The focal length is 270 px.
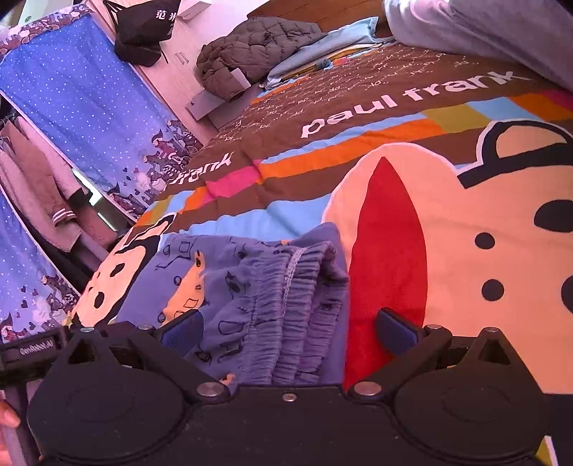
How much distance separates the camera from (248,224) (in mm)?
301

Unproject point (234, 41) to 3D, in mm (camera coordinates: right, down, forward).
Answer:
(-309, -1139, 1139)

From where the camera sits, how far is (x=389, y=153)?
0.847 feet

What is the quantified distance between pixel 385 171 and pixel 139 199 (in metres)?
1.043

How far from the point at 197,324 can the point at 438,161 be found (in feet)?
0.758

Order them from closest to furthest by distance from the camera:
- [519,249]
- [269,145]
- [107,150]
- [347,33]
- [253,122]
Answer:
[519,249] → [269,145] → [253,122] → [107,150] → [347,33]

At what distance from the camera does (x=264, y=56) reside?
112.5cm

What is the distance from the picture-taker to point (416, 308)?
0.137 m

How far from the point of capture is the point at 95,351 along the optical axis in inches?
2.49

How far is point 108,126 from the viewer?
88.4cm

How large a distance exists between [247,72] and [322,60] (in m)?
0.389

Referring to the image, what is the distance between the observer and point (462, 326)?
115mm

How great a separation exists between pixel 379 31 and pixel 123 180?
4.839 feet

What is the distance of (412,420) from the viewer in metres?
0.043

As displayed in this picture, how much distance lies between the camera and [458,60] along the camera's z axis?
366mm

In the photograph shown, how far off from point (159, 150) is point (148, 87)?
1.550ft

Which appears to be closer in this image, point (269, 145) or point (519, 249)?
point (519, 249)

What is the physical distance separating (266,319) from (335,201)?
0.154 metres

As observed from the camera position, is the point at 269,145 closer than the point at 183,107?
Yes

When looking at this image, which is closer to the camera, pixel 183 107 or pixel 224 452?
pixel 224 452

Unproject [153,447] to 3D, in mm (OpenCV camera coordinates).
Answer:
(-25, 37, 34)

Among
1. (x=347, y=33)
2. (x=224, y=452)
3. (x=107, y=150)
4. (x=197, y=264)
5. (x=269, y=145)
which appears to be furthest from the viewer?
(x=347, y=33)

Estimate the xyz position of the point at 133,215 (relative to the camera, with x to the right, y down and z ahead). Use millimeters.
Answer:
(-650, -130, 966)
